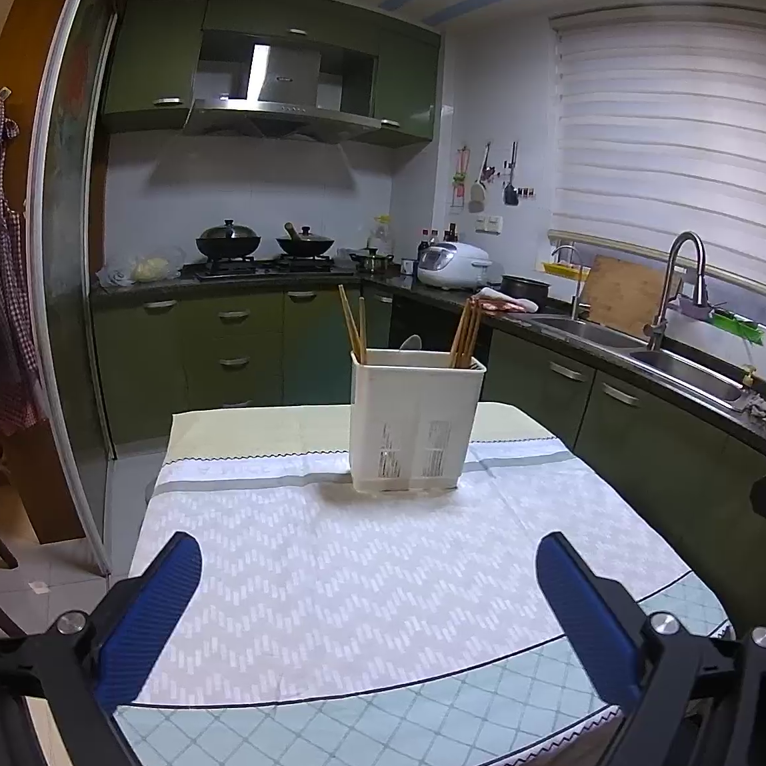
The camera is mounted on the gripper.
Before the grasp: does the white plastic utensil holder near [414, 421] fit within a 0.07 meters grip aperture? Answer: no
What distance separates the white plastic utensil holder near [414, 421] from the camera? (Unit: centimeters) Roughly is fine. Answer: ~45 centimeters
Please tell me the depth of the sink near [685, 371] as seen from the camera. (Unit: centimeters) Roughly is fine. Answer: ~96 centimeters
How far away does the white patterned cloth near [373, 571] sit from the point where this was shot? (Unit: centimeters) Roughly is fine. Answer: ~37 centimeters
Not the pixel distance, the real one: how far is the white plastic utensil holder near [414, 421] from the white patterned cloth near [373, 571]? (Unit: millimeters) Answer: ~168 millimeters
